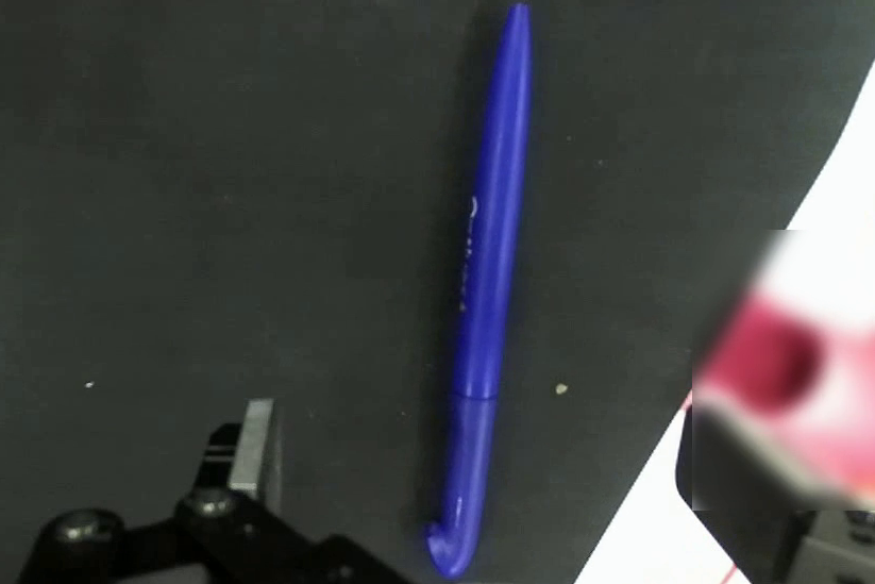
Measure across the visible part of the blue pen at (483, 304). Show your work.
Real span: about 13.9 cm
Edges: (447, 578), (523, 3)
Apparent span = sqrt((523 - 447)^2 + (578 - 3)^2) = 580 px
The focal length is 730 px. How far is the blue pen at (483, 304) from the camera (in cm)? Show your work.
Depth = focal length * real span / apparent span = 730 * 13.9 / 580 = 17.5 cm
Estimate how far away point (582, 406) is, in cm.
19.3
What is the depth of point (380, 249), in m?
0.173
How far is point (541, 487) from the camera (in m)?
0.200
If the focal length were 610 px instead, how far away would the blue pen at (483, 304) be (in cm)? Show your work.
Depth = focal length * real span / apparent span = 610 * 13.9 / 580 = 14.6 cm
